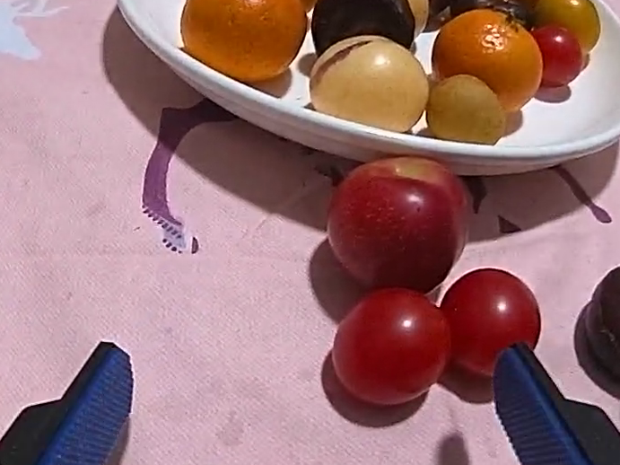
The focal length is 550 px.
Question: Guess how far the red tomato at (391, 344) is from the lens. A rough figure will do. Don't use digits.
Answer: thirteen centimetres

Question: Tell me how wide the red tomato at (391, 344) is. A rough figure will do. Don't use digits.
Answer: three centimetres

